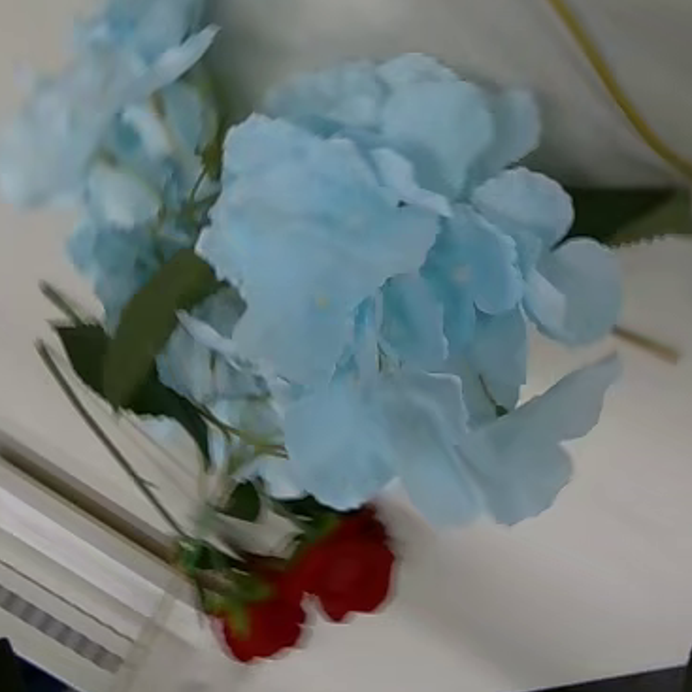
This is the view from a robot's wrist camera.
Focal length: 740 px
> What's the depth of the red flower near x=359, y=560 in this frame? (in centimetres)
About 49.5 cm.
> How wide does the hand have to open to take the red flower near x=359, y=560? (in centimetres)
Around 6.4 cm across.
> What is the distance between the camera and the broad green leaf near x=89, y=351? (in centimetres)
Roughly 38.9 cm from the viewpoint.
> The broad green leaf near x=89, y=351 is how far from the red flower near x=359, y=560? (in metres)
Roughly 0.233 m in a straight line.
